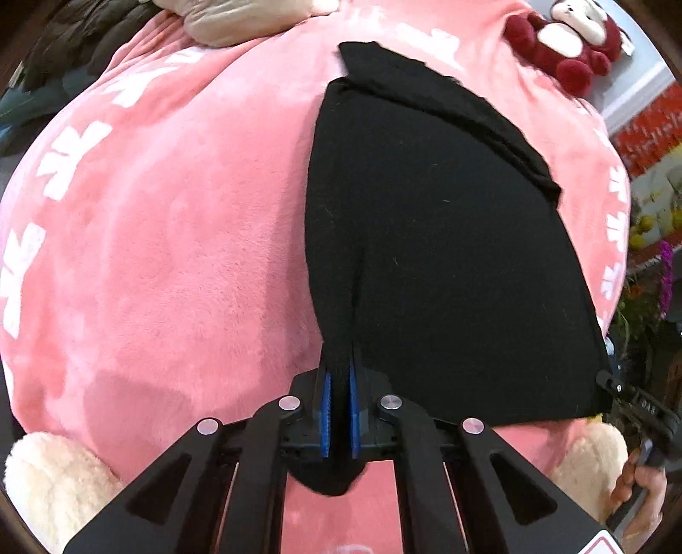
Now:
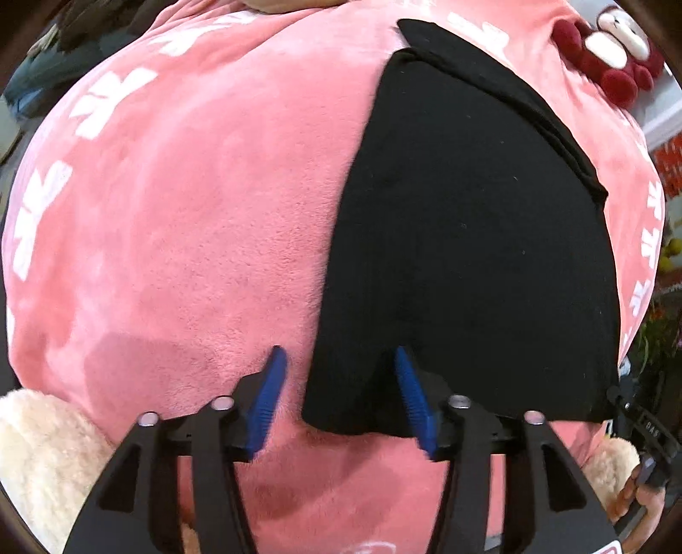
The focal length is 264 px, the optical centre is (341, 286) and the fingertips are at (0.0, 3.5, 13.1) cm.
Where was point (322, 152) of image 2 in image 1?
[256, 210]
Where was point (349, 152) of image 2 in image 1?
[280, 207]
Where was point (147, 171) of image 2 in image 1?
[110, 237]
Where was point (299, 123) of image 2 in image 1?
[234, 182]
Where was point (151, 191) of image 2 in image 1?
[115, 257]
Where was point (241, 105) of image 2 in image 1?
[184, 164]
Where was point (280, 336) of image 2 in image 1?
[234, 380]
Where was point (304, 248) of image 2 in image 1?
[245, 305]
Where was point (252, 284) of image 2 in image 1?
[206, 339]
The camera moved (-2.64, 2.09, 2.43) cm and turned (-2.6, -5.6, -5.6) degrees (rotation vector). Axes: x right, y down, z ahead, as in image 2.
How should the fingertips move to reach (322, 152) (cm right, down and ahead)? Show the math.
Match in image 1: (256, 210)
Lens distortion: too large to triangulate
Depth ≈ 16.1 cm
Right of the camera ≈ -1.2 cm
Down from the camera ≈ -9.0 cm
From the fingertips = (right, down, depth) − fingertips = (-1.2, -9.0, 16.1) − (0.0, 3.5, 13.1) = (-1.2, -12.5, 3.0) cm
Between the fingers? no
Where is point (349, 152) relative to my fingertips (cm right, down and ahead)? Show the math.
Match in image 1: (280, 207)
Lens distortion: too large to triangulate
Depth ≈ 16.5 cm
Right of the camera ≈ 0.6 cm
Down from the camera ≈ -9.2 cm
From the fingertips = (right, down, depth) − fingertips = (0.6, -9.2, 16.5) − (0.0, 3.5, 13.1) = (0.6, -12.7, 3.4) cm
Between the fingers? no
